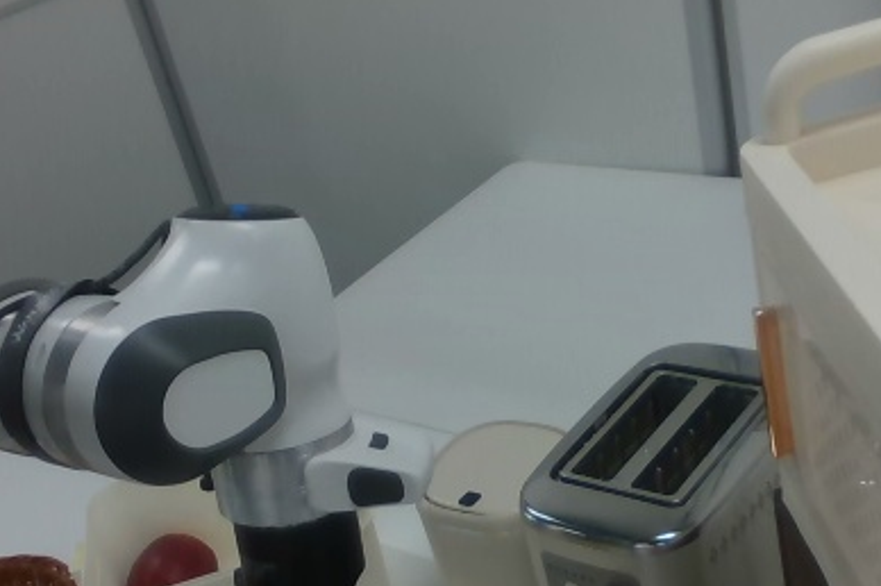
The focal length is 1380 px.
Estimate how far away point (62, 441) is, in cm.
70.8
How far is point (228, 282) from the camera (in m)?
0.72
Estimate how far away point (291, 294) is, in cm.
74.8
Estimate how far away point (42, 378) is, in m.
0.70
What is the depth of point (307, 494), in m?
0.78
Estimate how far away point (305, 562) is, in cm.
80.3
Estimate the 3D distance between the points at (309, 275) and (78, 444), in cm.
15.5
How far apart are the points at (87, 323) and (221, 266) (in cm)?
7.5
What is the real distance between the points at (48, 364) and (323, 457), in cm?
16.0
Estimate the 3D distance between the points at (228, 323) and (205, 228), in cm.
5.6
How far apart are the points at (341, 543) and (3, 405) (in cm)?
20.8
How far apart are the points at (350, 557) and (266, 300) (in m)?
0.17
